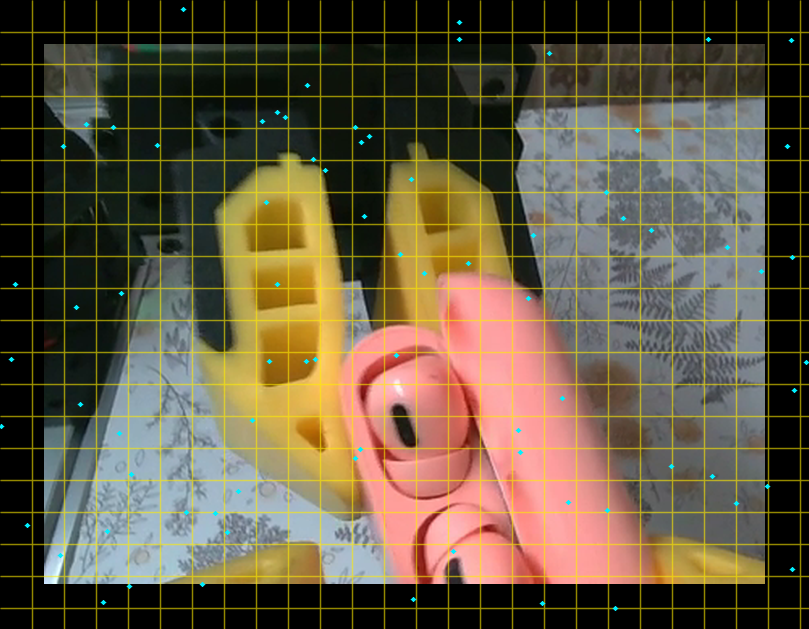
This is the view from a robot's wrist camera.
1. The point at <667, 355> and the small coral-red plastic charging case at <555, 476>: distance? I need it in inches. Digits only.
14.9
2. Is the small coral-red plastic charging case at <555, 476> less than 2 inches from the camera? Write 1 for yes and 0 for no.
0
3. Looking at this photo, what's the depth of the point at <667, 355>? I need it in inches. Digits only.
16.6
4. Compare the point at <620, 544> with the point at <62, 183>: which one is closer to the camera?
point at <620, 544>
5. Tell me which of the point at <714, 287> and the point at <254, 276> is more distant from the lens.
point at <714, 287>
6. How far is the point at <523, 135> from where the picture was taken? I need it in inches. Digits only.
24.5
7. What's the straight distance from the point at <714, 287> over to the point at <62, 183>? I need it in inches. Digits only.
17.6
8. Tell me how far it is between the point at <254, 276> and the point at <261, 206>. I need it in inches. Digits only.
0.5
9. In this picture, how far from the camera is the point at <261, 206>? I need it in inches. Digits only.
4.6
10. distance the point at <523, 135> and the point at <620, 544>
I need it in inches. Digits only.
23.2
